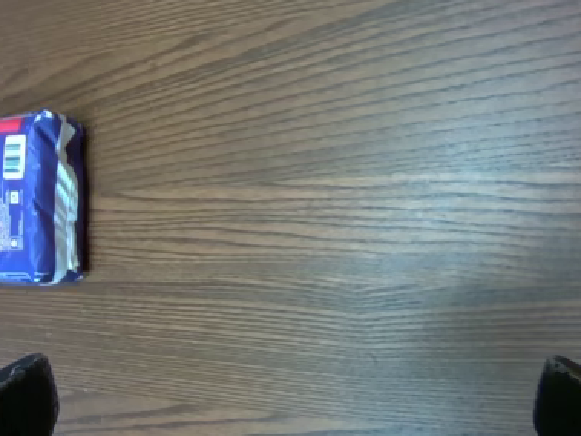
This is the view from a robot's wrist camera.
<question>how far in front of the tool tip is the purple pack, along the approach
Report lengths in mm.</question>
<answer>approx. 259 millimeters</answer>
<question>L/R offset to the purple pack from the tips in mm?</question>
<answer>219 millimeters left</answer>
